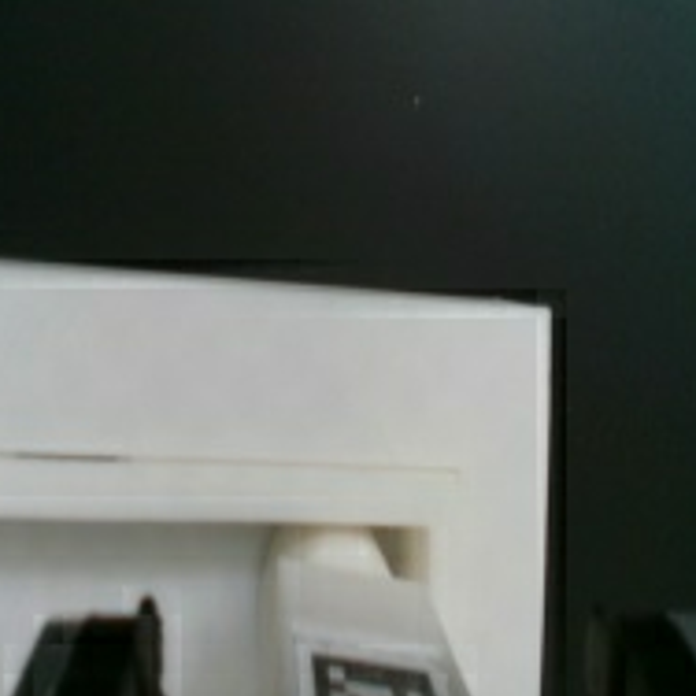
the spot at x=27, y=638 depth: 14cm
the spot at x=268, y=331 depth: 12cm
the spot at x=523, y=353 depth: 13cm
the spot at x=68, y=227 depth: 14cm
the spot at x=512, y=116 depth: 15cm
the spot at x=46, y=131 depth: 14cm
